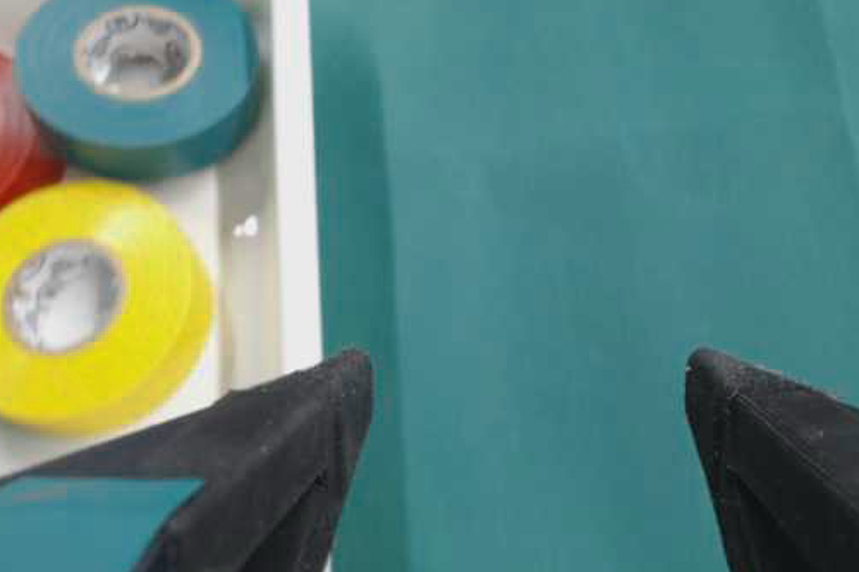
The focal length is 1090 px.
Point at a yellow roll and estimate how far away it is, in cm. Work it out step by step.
Position in the image: (148, 298)
Edge pixels: (85, 181), (85, 433)
Span in pixels = 433 − 181 = 252 px
Real span ≈ 7.4 cm
Distance = focal length × real span ÷ span in pixels = 1090 × 7.4 ÷ 252 = 32.0 cm
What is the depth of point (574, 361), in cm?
30.6
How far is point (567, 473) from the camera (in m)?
0.29
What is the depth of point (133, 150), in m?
0.31
